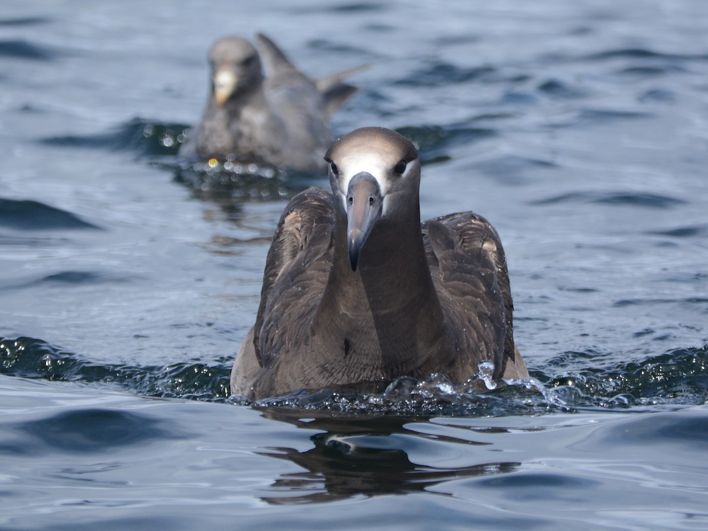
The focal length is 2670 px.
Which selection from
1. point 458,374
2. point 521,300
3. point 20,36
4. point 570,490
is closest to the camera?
point 570,490

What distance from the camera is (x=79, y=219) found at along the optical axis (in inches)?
901

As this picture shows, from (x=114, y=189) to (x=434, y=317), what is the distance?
11.9 m

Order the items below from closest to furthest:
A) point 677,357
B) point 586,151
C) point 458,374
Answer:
point 458,374 < point 677,357 < point 586,151

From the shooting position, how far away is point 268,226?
2299 cm

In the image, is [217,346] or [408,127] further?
[408,127]

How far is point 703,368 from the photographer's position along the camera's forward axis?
52.0ft

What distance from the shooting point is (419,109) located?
30.9 meters

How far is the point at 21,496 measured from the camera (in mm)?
11346

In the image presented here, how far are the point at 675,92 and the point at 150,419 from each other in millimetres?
19741

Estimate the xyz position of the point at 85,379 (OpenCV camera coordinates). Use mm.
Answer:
(-1573, 672, 15675)

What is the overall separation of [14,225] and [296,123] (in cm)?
593

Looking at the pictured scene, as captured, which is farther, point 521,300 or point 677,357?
point 521,300

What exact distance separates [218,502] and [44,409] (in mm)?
2925

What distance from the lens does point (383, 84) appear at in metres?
33.5

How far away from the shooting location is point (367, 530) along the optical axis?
10.4 m

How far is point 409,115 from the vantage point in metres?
30.4

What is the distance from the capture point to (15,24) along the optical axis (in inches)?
1485

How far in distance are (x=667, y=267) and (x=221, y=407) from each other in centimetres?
707

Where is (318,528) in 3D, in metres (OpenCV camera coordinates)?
(-0.14, 1.03, 10.50)

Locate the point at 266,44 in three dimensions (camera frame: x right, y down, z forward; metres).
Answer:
(-1.03, -2.60, 31.42)

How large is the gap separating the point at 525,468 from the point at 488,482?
0.45 metres

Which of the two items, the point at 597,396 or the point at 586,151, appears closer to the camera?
the point at 597,396
